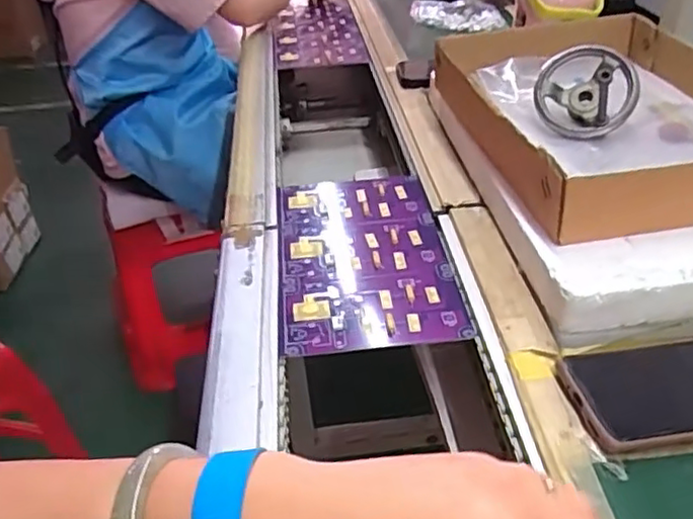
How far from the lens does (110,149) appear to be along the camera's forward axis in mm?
1291

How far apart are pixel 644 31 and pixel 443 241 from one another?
1.224 feet

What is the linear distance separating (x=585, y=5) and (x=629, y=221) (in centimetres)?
48.4

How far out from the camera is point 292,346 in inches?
18.91

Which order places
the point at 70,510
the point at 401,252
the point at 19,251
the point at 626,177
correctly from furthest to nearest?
the point at 19,251
the point at 401,252
the point at 626,177
the point at 70,510

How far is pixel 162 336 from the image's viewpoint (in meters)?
1.54

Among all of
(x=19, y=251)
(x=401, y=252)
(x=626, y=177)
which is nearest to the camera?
(x=626, y=177)

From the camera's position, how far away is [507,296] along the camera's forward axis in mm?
499

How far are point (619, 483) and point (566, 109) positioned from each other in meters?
0.41

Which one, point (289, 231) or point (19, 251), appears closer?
point (289, 231)

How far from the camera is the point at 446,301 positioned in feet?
1.69

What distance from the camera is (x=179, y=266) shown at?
1785 millimetres

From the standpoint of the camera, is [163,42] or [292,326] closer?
[292,326]

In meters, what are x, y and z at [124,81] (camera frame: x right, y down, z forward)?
(-0.412, -0.330, 1.251)

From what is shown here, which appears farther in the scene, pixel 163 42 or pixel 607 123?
pixel 163 42

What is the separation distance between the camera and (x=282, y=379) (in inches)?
17.87

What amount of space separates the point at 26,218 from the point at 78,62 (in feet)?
3.61

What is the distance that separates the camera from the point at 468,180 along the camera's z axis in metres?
0.66

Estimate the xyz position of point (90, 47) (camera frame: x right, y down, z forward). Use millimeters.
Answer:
(-465, -387, 1231)

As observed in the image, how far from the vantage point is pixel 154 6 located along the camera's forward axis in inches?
46.27

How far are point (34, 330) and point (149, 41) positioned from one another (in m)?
0.87

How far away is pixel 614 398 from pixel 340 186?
1.059 feet

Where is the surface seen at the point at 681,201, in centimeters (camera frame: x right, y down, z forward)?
(25.1, -4.3, 49.1)
